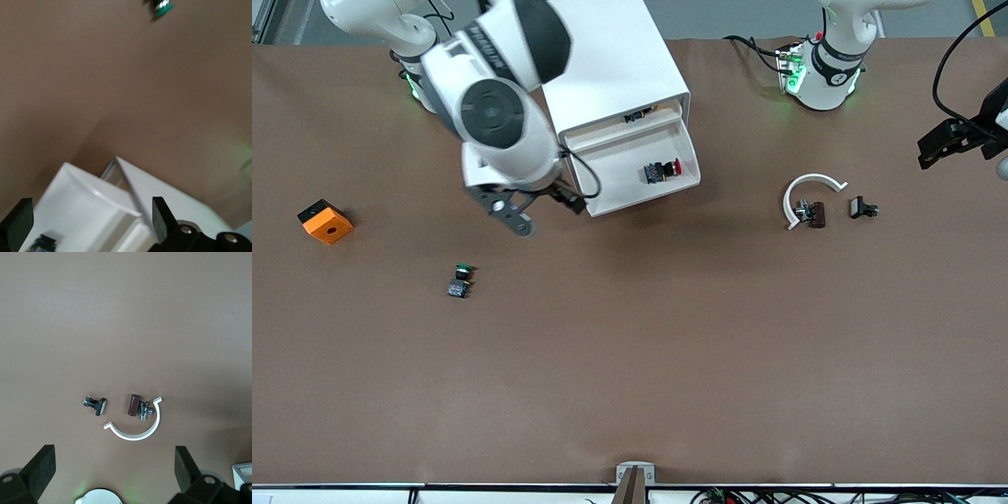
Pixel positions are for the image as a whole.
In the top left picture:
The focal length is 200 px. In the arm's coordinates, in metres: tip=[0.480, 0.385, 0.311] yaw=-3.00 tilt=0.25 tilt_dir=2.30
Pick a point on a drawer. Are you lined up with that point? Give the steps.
Drawer: at (88, 202)
Spot straight below the gripper: (79, 109)
Error right in the picture: about 0.005 m
Error up in the picture: about -0.130 m
Picture right, in the arm's axes = (cos(yaw), sin(yaw)) = (cos(-3.00), sin(-3.00)) = (-0.990, -0.141)
Picture up, in the arm's axes = (-sin(yaw), cos(yaw)) = (0.141, -0.990)
Move = error right * picture right + error up * picture up = 0.005 * (-0.990, -0.141) + (-0.130) * (0.141, -0.990) = (-0.023, 0.128) m
Goal = tip + move = (0.480, 0.385) + (-0.023, 0.128) = (0.457, 0.513) m
Length of the move = sqrt((-0.023)^2 + 0.128^2) = 0.130 m
Lined up (within 0.02 m)? 0.130 >= 0.02, so no
